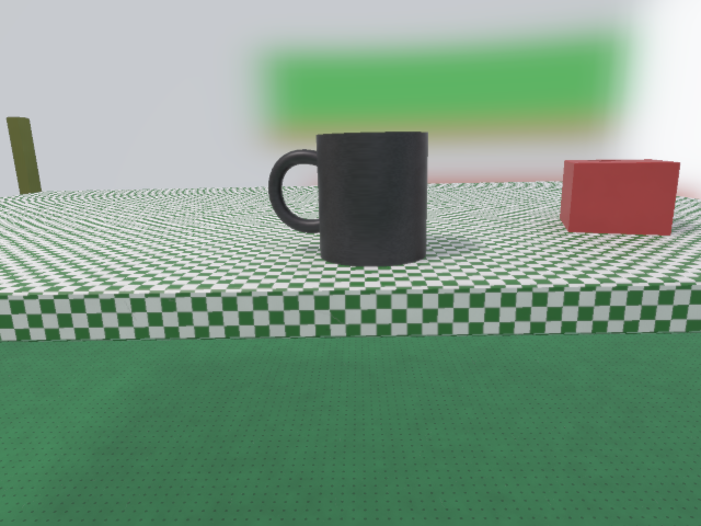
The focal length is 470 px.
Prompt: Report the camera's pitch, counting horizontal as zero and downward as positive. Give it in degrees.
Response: 14

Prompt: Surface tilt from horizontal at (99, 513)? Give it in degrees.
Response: 0

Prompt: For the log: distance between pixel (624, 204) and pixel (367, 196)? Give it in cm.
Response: 22.9

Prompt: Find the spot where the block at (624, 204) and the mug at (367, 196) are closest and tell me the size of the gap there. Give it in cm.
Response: 14.4

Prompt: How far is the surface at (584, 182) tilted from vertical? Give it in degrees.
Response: 0

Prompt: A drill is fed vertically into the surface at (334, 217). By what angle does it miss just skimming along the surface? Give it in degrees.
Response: 0

